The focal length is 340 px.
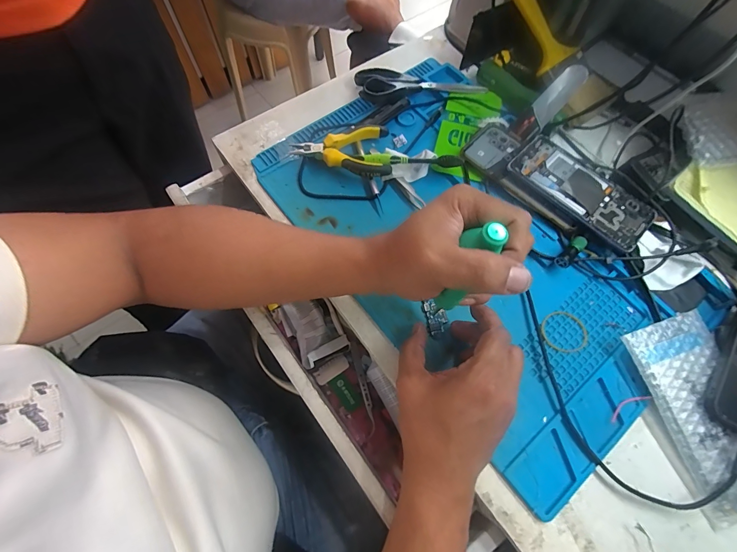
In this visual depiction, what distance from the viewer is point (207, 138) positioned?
1524 millimetres

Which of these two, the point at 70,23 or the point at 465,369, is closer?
the point at 465,369

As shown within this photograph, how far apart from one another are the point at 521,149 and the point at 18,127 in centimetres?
55.7

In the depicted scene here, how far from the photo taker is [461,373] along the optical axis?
0.268 meters

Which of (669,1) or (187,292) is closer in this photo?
(187,292)

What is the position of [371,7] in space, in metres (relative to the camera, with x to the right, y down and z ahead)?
(0.008, -0.655, 0.835)

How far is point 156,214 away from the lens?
0.997 feet

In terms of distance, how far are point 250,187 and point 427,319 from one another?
0.258 meters

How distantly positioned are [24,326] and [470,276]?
0.287 m

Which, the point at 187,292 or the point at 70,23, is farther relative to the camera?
the point at 70,23

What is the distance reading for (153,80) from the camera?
0.495m

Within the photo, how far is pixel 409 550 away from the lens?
0.246m

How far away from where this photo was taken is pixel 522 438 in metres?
0.312

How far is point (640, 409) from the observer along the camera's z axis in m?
0.322

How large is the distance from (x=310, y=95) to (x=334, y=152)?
0.140m

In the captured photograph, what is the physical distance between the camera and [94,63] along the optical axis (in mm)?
397

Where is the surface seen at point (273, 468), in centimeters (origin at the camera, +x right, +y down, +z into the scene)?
(-12.2, 24.6, 43.7)

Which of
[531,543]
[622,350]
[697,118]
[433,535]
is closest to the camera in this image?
[433,535]

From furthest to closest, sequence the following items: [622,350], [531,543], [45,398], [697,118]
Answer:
[697,118] > [622,350] > [531,543] > [45,398]

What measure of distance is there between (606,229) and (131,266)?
458 millimetres

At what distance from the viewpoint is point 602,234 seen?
0.366 metres

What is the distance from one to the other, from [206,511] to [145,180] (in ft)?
1.658

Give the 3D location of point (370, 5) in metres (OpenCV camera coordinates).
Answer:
(0.006, -0.656, 0.830)
